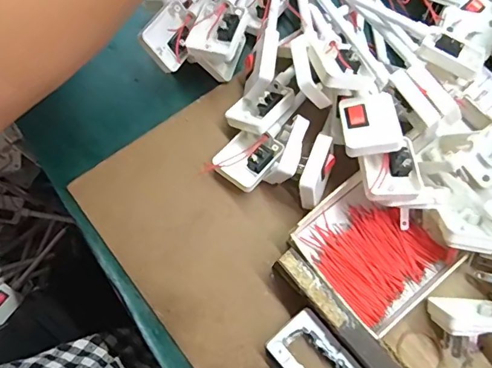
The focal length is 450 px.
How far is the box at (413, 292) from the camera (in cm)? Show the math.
Edges: (327, 195), (423, 299)
Actual size ~ 10.3 cm
Size in the image = sqrt((423 - 327)**2 + (299 - 195)**2) = 142 px
Depth = focal length * actual size / size in the image = 450 * 10.3 / 142 = 32.6 cm
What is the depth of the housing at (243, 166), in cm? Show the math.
Edges: (274, 138), (237, 187)
Actual size ~ 4.7 cm
Size in the image = sqrt((274 - 237)**2 + (187 - 138)**2) = 61 px
Depth = focal length * actual size / size in the image = 450 * 4.7 / 61 = 34.7 cm
